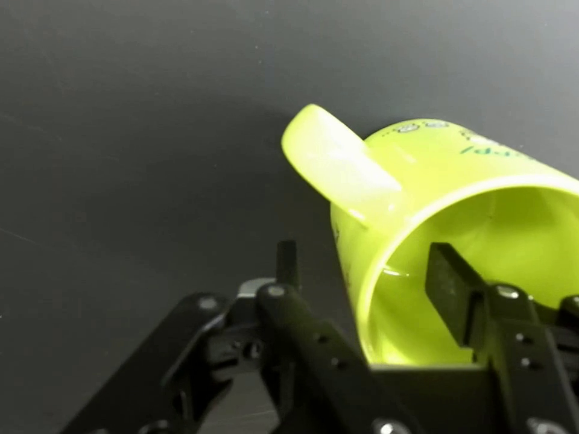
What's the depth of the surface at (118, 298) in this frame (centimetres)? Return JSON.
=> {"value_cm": 24.2}
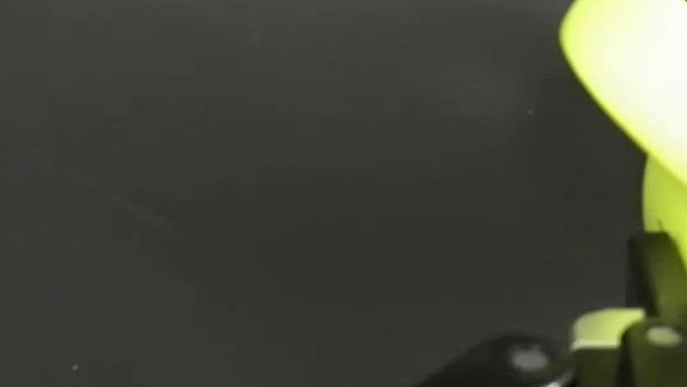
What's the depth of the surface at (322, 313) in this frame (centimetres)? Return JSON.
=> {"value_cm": 27.0}
